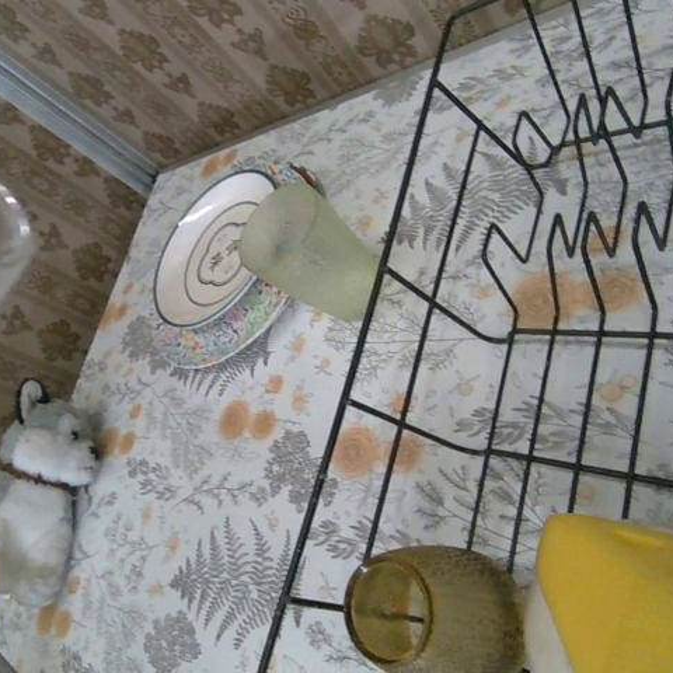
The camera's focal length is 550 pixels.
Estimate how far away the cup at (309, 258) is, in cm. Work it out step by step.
Real span ~ 7.0 cm
Opposite edges: (290, 293), (336, 213)
Apparent span = sqrt((336 - 290)**2 + (293 - 213)**2) = 92 px
Depth = focal length * real span / apparent span = 550 * 7.0 / 92 = 41.8 cm
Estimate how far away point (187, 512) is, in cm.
52.9
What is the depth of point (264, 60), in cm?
65.6
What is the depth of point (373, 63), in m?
0.614
